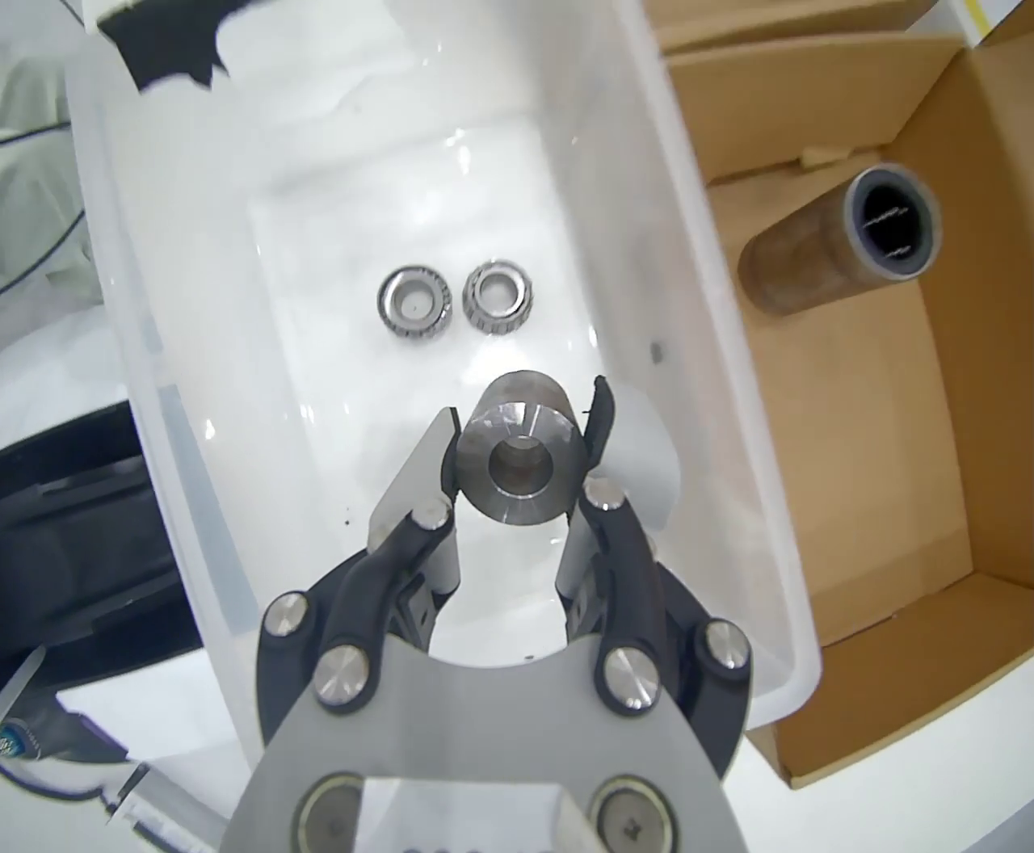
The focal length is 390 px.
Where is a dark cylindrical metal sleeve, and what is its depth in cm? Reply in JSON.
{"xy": [859, 214], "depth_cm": 14.6}
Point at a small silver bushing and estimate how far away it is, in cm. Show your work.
Position in the image: (507, 436)
Edges: (457, 470), (579, 429)
Size in the image = √((579 − 457)² + (470 − 429)²) = 129 px
Real size ≈ 3.7 cm
Depth = focal length × real size / size in the image = 390 × 3.7 / 129 = 11.2 cm
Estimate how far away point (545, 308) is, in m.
0.213
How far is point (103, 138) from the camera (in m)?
0.121
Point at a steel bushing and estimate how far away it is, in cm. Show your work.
Position in the image: (497, 294)
Edges: (497, 260), (497, 334)
Size in the image = 334 − 260 = 74 px
Real size ≈ 3.8 cm
Depth = focal length × real size / size in the image = 390 × 3.8 / 74 = 20.0 cm
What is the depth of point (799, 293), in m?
0.185
